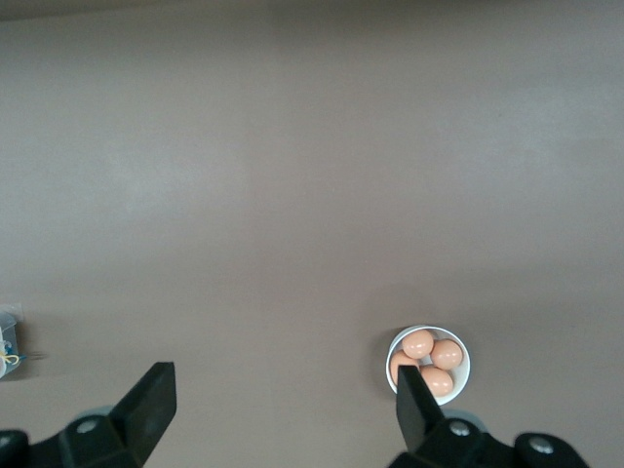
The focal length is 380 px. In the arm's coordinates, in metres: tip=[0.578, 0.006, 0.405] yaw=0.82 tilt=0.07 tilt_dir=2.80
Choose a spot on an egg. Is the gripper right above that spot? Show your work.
Egg: pixel (416, 345)
Spot straight below the gripper: (312, 262)
Error right in the image ≈ 0.143 m
Error up in the image ≈ -0.110 m
Image right, in the arm's axes = (cos(yaw), sin(yaw)) = (cos(0.82), sin(0.82)) = (0.682, 0.731)
Image up, in the arm's axes = (-sin(yaw), cos(yaw)) = (-0.731, 0.682)
Move = error right × image right + error up × image up = 0.143 × (0.682, 0.731) + (-0.110) × (-0.731, 0.682) = (0.178, 0.030) m
Goal = tip + move = (0.578, 0.006) + (0.178, 0.030) = (0.756, 0.036) m
Distance to move = √(0.178² + 0.030²) = 0.181 m
Lined up (within 0.02 m)? 0.181 ≥ 0.02, so no
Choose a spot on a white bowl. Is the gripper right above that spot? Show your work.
White bowl: pixel (460, 374)
Spot straight below the gripper: (312, 262)
Error right in the image ≈ 0.205 m
Error up in the image ≈ -0.156 m
Image right, in the arm's axes = (cos(yaw), sin(yaw)) = (cos(0.82), sin(0.82)) = (0.682, 0.731)
Image up, in the arm's axes = (-sin(yaw), cos(yaw)) = (-0.731, 0.682)
Move = error right × image right + error up × image up = 0.205 × (0.682, 0.731) + (-0.156) × (-0.731, 0.682) = (0.254, 0.043) m
Goal = tip + move = (0.578, 0.006) + (0.254, 0.043) = (0.832, 0.049) m
Distance to move = √(0.254² + 0.043²) = 0.258 m
Lined up (within 0.02 m)? 0.258 ≥ 0.02, so no
